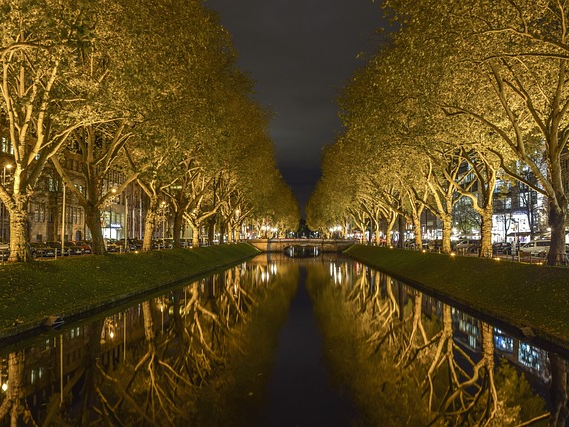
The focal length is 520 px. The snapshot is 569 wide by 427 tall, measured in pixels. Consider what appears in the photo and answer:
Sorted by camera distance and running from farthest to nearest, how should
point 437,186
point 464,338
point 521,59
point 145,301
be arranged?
point 437,186 → point 145,301 → point 521,59 → point 464,338

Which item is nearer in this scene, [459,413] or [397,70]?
[459,413]

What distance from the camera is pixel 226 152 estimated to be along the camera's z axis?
4402cm

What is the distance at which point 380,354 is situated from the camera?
47.7 ft

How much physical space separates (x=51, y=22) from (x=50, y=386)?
1032cm

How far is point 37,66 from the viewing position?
2208cm

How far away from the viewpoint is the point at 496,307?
21.7m

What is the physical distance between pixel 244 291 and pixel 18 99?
17.0 meters

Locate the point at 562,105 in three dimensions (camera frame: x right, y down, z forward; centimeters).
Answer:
(1451, -564, 2671)

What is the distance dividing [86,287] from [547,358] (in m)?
20.2

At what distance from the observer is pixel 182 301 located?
27.3 meters

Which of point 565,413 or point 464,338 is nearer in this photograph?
point 565,413

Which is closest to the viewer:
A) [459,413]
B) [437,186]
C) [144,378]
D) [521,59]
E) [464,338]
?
[459,413]

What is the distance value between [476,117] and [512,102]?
293 centimetres

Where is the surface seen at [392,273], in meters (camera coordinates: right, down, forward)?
(9.93, 5.52, 47.44)

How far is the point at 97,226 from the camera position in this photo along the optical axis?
34.1 m

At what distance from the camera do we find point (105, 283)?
90.5 feet

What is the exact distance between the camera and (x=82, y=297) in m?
23.7

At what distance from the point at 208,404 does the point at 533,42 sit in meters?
19.8

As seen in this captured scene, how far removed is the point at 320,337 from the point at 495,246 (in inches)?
2190

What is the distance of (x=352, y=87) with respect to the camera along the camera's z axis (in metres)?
43.0

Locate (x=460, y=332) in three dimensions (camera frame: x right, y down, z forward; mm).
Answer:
(6194, 4188, 18094)

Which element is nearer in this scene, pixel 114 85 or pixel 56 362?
pixel 56 362
